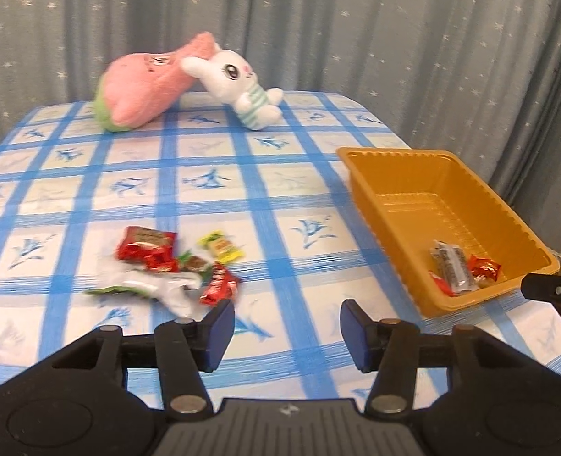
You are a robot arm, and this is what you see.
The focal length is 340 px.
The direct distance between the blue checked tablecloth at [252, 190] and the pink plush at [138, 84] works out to twenty-seven centimetres.
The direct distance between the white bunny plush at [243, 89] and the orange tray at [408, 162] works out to thirty centimetres.
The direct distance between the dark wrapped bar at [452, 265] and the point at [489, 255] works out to eleven centimetres.
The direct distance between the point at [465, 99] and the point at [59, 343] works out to one hundred twenty-five centimetres.
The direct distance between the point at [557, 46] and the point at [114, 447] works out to one hundred fifty-one centimetres.
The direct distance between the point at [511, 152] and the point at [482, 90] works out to thirty-six centimetres.
